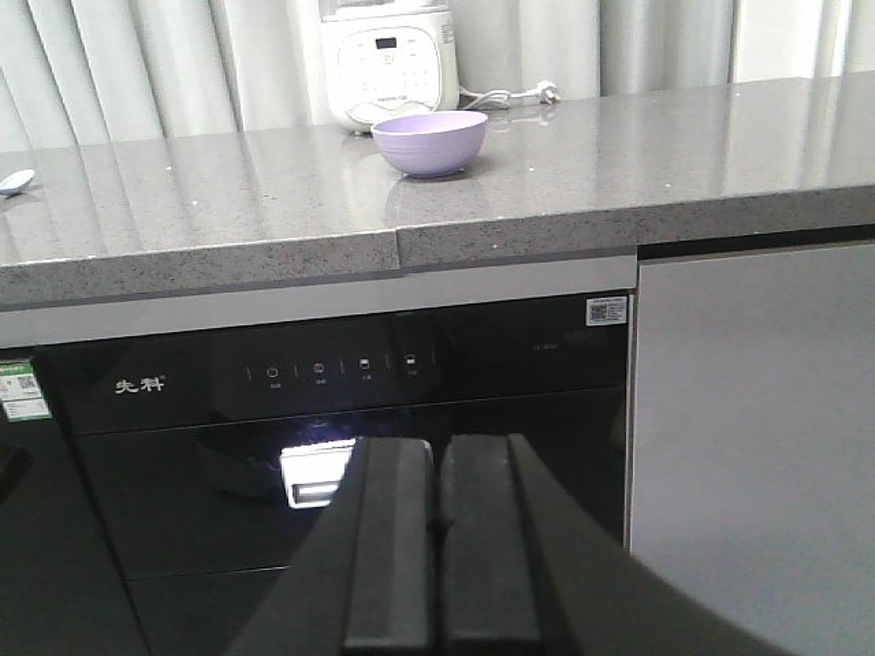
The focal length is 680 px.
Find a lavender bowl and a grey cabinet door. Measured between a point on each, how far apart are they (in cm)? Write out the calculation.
Lavender bowl: at (428, 141), depth ≈ 72.4 cm
Grey cabinet door: at (752, 436), depth ≈ 73.3 cm
Offset across the image ≈ 46.8 cm
Depth offset = 73.3 - 72.4 = 0.9 cm
Distance = sqrt(offset across the image^2 + depth offset^2) = sqrt(46.8^2 + 0.9^2) = 46.8 cm
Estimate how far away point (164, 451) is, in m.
0.73
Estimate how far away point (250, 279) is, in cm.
63.7
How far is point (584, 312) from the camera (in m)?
0.67
